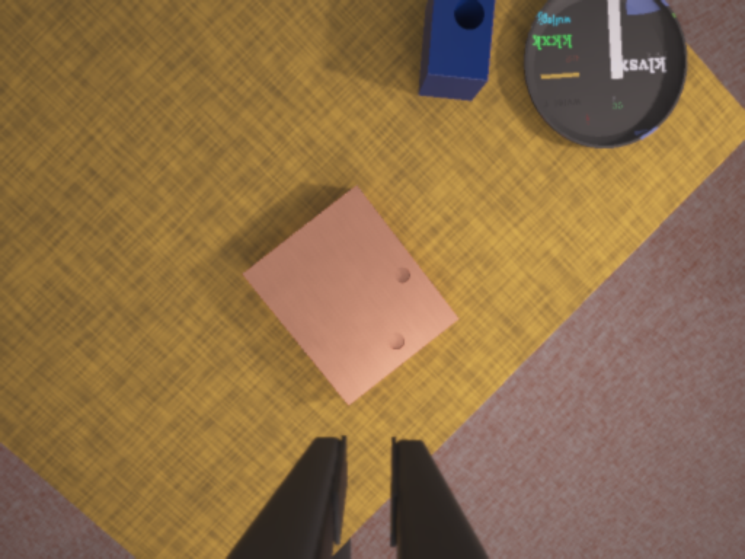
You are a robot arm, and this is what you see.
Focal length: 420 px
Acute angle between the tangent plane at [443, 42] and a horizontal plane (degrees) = 0
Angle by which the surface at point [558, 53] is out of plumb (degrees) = 90
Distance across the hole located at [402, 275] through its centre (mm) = 13
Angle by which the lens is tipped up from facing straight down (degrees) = 5
